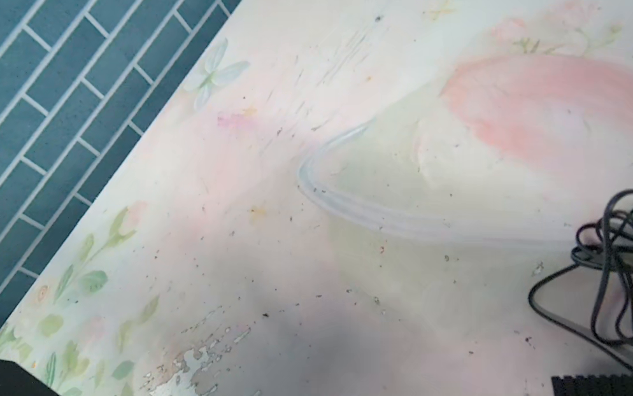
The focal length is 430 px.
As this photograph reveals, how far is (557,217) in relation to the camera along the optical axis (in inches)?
9.93

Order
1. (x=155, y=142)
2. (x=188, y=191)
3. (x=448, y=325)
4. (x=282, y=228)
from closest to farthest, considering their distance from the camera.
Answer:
(x=448, y=325) → (x=282, y=228) → (x=188, y=191) → (x=155, y=142)

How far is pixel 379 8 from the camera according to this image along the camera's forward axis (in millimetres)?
445

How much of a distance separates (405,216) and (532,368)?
0.115 meters

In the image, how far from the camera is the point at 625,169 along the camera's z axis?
25.0 centimetres

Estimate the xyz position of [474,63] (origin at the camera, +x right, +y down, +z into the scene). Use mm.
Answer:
(114, -90, 344)

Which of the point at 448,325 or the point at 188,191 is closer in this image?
the point at 448,325

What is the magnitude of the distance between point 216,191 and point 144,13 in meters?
0.327

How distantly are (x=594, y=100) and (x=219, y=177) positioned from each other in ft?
0.999

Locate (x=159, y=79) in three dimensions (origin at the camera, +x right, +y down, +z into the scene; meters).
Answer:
(-0.236, -0.163, 0.638)

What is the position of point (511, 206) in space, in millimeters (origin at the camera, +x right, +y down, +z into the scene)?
(112, 6, 268)

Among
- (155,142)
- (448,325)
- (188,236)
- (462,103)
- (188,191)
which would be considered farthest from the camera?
(155,142)

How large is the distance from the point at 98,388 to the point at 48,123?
357mm

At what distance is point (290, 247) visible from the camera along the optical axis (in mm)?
334

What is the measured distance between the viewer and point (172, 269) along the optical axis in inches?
15.52

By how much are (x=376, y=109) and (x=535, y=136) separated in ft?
0.405

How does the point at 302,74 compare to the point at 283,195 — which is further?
the point at 302,74

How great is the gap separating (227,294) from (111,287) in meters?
0.171

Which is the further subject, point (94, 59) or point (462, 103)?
point (94, 59)

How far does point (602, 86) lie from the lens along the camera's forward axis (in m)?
0.284

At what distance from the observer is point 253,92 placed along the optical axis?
0.483 metres

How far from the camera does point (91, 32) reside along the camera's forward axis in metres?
0.560

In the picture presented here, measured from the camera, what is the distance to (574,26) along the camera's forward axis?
31.9 cm
